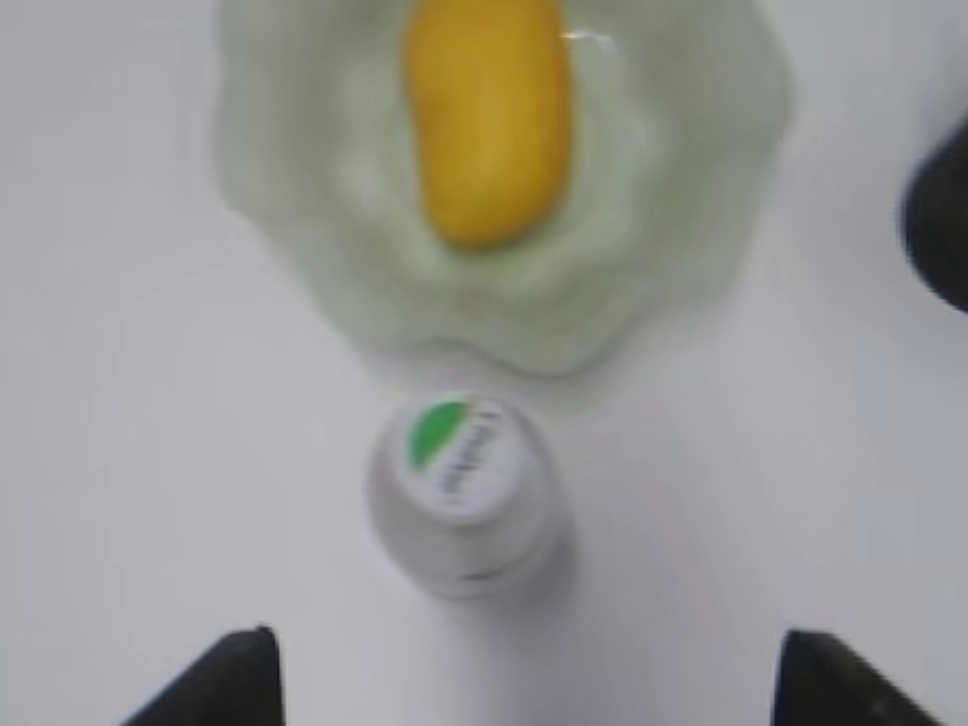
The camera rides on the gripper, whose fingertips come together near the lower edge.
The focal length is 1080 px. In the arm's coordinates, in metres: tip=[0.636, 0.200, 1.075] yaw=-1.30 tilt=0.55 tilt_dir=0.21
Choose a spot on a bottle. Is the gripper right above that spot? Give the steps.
Bottle: at (469, 518)
Spot straight below the gripper: (477, 641)
Error right in the picture ≈ -0.005 m
Error up in the picture ≈ 0.033 m
Picture right, in the arm's axes = (cos(yaw), sin(yaw)) = (cos(-1.30), sin(-1.30)) = (0.267, -0.964)
Picture up, in the arm's axes = (-sin(yaw), cos(yaw)) = (0.964, 0.267)
Move = error right × picture right + error up × picture up = -0.005 × (0.267, -0.964) + 0.033 × (0.964, 0.267) = (0.030, 0.014) m
Goal = tip + move = (0.636, 0.200) + (0.030, 0.014) = (0.666, 0.214) m
Length of the move = √(0.030² + 0.014²) = 0.033 m
Lined up (within 0.02 m)? 0.033 ≥ 0.02, so no
